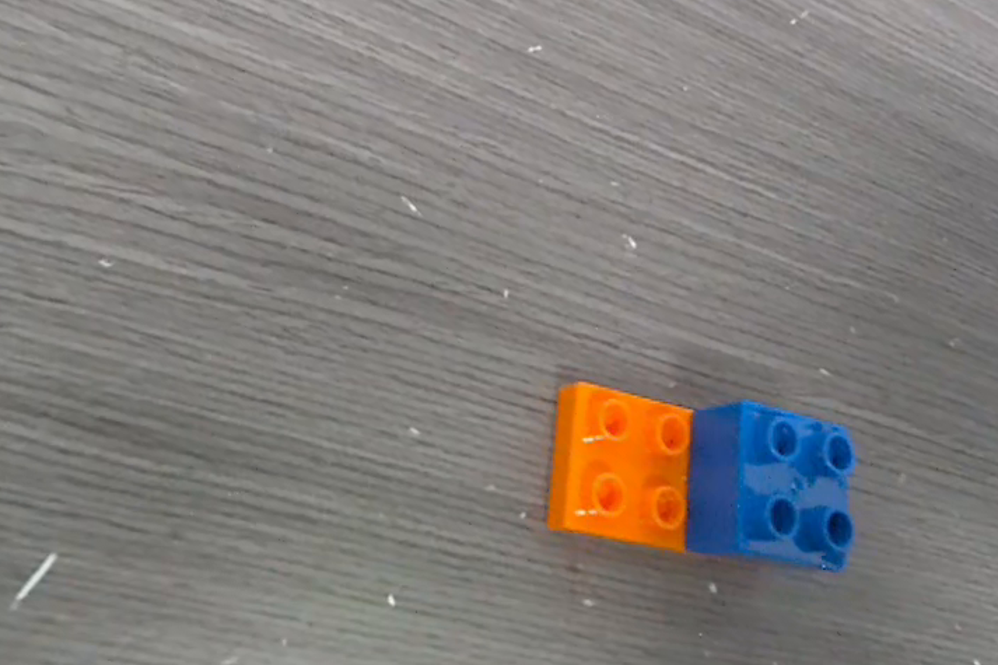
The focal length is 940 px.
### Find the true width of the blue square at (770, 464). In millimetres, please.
37 mm.

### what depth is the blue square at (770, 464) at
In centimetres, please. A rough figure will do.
21 cm.

